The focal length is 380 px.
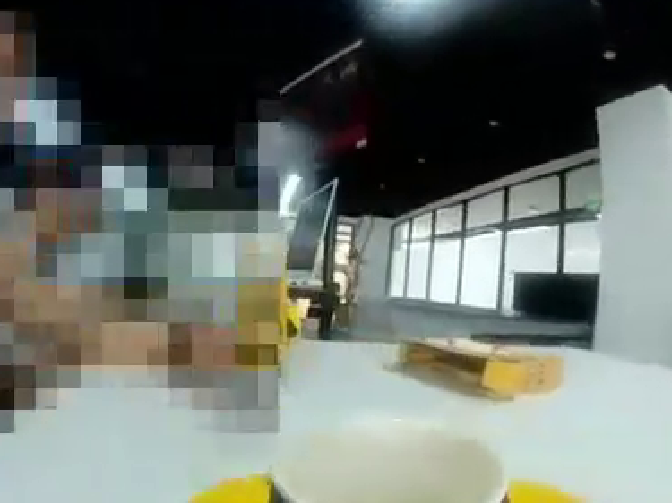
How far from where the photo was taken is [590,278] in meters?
2.79

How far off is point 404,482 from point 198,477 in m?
0.15

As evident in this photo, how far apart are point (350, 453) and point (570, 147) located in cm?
405.0

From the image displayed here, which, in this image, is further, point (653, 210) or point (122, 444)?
point (653, 210)

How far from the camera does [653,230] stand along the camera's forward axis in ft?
6.35

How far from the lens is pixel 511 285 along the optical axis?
4.03 m

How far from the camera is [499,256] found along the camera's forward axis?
4297mm

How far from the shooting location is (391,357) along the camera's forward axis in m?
0.68

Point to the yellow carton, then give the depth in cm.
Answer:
[484,364], 44.9 cm

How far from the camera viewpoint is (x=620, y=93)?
7.155ft

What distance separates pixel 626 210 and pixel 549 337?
114.1cm

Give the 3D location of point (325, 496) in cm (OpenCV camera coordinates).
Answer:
(-0.6, 7.9, 10.4)

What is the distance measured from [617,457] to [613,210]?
279.1 centimetres

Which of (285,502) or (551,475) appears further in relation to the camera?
(551,475)

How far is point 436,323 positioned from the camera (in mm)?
2685

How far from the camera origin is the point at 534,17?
6.026 feet

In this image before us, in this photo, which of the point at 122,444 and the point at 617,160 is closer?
the point at 122,444

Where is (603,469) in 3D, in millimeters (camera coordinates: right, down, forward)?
(204, 166, 201)
